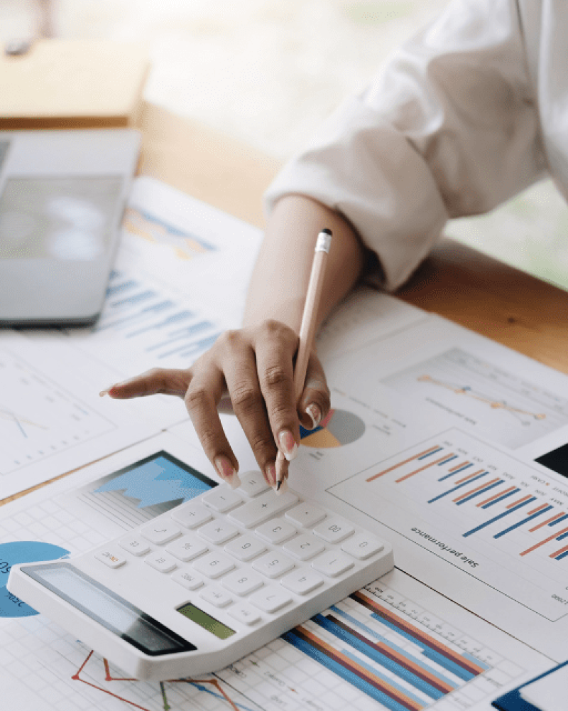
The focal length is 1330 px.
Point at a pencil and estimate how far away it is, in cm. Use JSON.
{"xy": [308, 327], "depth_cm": 75.9}
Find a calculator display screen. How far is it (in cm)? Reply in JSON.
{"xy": [108, 609], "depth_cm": 61.5}
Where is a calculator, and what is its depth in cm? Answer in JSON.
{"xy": [206, 579], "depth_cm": 63.8}
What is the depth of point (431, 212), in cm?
94.7
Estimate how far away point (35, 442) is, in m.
0.752
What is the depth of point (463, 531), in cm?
69.2
